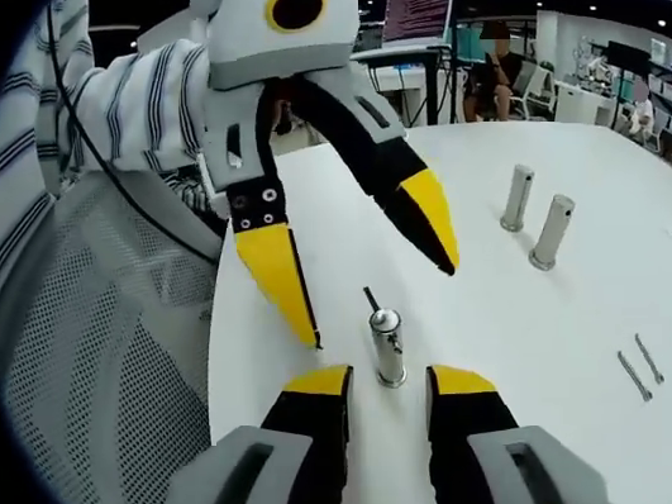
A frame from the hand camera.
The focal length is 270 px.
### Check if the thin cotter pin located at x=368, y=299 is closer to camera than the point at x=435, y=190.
Nope.

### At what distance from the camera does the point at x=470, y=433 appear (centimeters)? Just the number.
5.5

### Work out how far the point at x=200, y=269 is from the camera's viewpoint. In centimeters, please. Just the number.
25.4

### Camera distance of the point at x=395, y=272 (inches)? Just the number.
8.3

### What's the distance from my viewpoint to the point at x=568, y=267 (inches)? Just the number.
6.7

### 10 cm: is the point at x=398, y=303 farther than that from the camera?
Yep.

